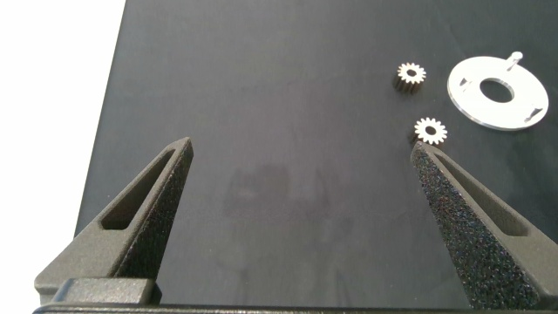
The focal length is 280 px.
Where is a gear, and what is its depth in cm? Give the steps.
Position in the image: (411, 73)
Edges: (405, 91), (414, 63)
Apparent span = sqrt((414 - 405)^2 + (91 - 63)^2) = 29 px
Real span: about 4.5 cm
Depth = focal length * real span / apparent span = 280 * 4.5 / 29 = 43.4 cm
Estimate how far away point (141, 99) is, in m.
0.443
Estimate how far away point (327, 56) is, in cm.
47.7
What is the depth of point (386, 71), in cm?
45.8
